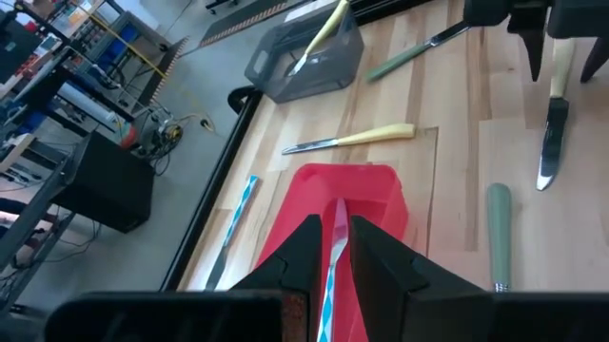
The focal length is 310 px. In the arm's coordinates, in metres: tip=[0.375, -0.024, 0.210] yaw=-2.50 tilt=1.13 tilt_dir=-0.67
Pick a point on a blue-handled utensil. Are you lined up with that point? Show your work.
Blue-handled utensil: at (333, 256)
Going straight down, the gripper lands: below the picture
Error right in the picture ≈ -0.085 m
Error up in the picture ≈ 0.087 m
Picture right, in the arm's axes = (cos(yaw), sin(yaw)) = (cos(-2.50), sin(-2.50)) = (-0.801, -0.598)
Picture up, in the arm's axes = (-sin(yaw), cos(yaw)) = (0.598, -0.801)
Move = error right × picture right + error up × picture up = -0.085 × (-0.801, -0.598) + 0.087 × (0.598, -0.801) = (0.120, -0.019) m
Target = tip + move = (0.375, -0.024) + (0.120, -0.019) = (0.495, -0.043) m
Length of the move = √(0.120² + (-0.019)²) = 0.121 m
Lined up (within 0.02 m)? 0.121 ≥ 0.02, so no
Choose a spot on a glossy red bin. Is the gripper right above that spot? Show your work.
Glossy red bin: at (381, 194)
Going straight down, the gripper lands: below the picture
Error right in the picture ≈ -0.025 m
Error up in the picture ≈ 0.151 m
Picture right, in the arm's axes = (cos(yaw), sin(yaw)) = (cos(-2.50), sin(-2.50)) = (-0.801, -0.598)
Picture up, in the arm's axes = (-sin(yaw), cos(yaw)) = (0.598, -0.801)
Move = error right × picture right + error up × picture up = -0.025 × (-0.801, -0.598) + 0.151 × (0.598, -0.801) = (0.110, -0.106) m
Target = tip + move = (0.375, -0.024) + (0.110, -0.106) = (0.485, -0.130) m
Length of the move = √(0.110² + (-0.106)²) = 0.153 m
Lined up (within 0.02 m)? 0.153 ≥ 0.02, so no
